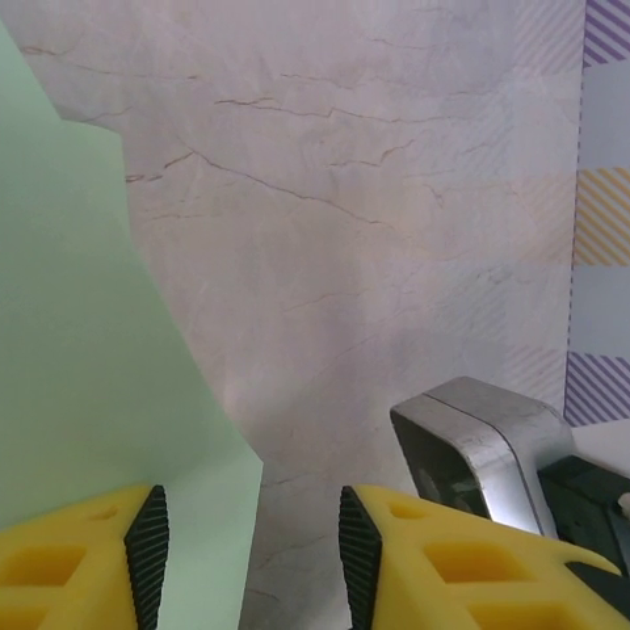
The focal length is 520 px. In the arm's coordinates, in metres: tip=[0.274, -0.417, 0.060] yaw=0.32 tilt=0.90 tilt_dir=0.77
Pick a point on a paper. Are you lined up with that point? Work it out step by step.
Paper: pixel (8, 302)
Spot straight below the gripper: (131, 462)
Gap right in the picture ≈ -0.025 m
Gap up in the picture ≈ 0.038 m
Picture right, in the arm's axes = (cos(yaw), sin(yaw)) = (cos(0.32), sin(0.32)) = (0.949, 0.315)
Picture up, in the arm's axes = (-sin(yaw), cos(yaw)) = (-0.315, 0.949)
Move = gap right × picture right + gap up × picture up = -0.025 × (0.949, 0.315) + 0.038 × (-0.315, 0.949) = (-0.036, 0.028) m
New position = tip + move = (0.274, -0.417) + (-0.036, 0.028) = (0.238, -0.389) m
Length of the move = √((-0.036)² + 0.028²) = 0.046 m
Lined up (within 0.02 m)? 0.046 ≥ 0.02, so no
